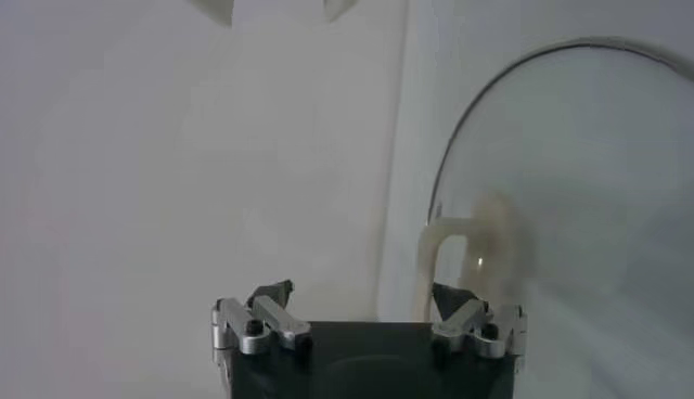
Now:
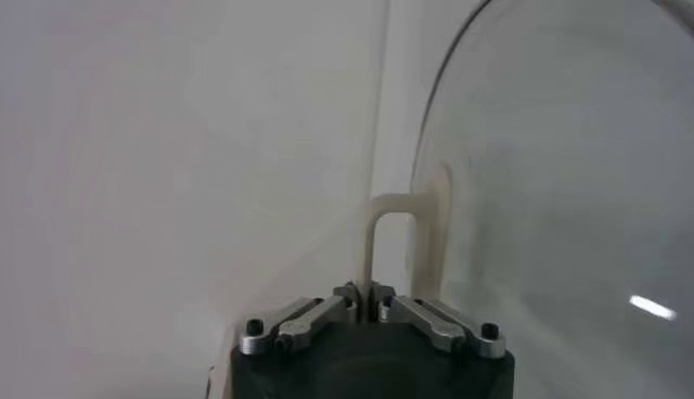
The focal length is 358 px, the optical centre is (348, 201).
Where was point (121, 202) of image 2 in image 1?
[136, 229]
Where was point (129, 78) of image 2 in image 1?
[145, 109]
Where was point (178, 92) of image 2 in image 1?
[193, 122]
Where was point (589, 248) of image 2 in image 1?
[613, 313]
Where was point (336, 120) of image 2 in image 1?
[348, 148]
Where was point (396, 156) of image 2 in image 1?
[408, 186]
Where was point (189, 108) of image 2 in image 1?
[203, 138]
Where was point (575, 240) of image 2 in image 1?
[598, 302]
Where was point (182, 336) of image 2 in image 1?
[194, 360]
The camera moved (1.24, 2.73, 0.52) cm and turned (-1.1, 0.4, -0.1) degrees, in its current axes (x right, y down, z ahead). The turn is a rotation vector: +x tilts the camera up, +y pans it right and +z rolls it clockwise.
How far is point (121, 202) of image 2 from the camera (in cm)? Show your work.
Same point in image 1: (136, 229)
Lens distortion: small
Corrected for the turn = (136, 229) rotated by (1.1, -0.4, 0.1) degrees = (133, 222)
Disparity in y = 222 - 202 = 20 px
Pixels from centre = 222 - 201 = 21 px
Depth = (focal length * move down - pixels from centre * move ahead) / disparity = (358 * 2.73 - 21 * 0.52) / 20 = (977.34 - 10.92) / 20 = 966.42 / 20 = 48.3 cm
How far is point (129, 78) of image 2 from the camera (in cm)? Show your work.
Same point in image 1: (145, 109)
Lens distortion: small
Corrected for the turn = (145, 109) rotated by (1.1, -0.4, 0.1) degrees = (141, 101)
Disparity in y = 101 - 78 = 23 px
Pixels from centre = 101 - 201 = -100 px
Depth = (focal length * move down - pixels from centre * move ahead) / disparity = (358 * 2.73 - (-100) * 0.52) / 23 = (977.34 - (-52)) / 23 = 1029.34 / 23 = 44.8 cm
